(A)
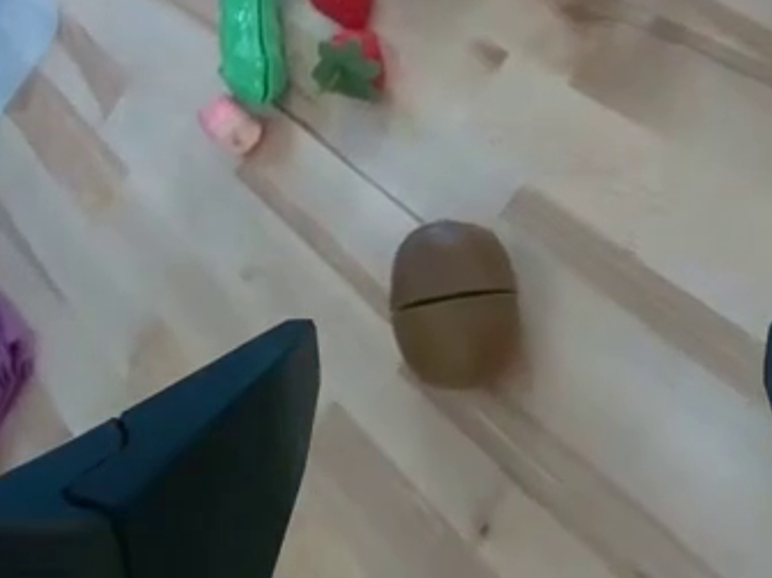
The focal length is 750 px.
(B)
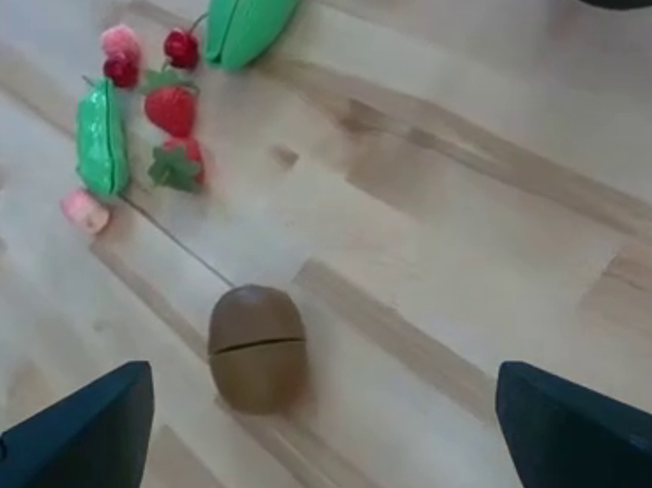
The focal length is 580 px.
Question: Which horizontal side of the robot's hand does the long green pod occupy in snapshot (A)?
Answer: left

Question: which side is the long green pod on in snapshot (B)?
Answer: left

